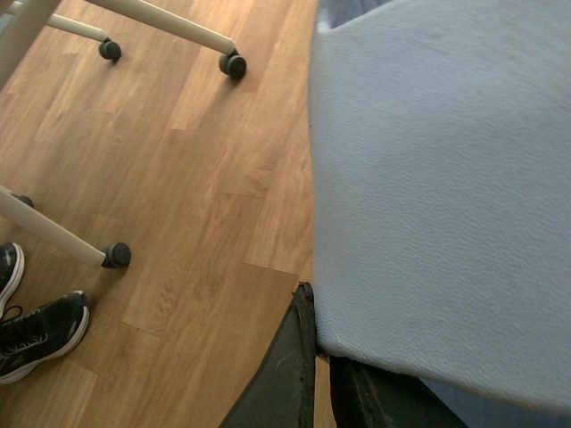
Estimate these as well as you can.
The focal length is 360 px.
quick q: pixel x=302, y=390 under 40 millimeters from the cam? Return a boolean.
False
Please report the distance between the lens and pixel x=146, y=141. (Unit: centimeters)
Looks like 83.4 centimeters.
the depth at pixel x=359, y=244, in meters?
0.070 meters, roughly.
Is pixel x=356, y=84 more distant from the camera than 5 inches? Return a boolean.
False
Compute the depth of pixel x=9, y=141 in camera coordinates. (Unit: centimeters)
106.3 centimeters.
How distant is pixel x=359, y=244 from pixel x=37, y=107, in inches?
Approximately 52.0 inches.
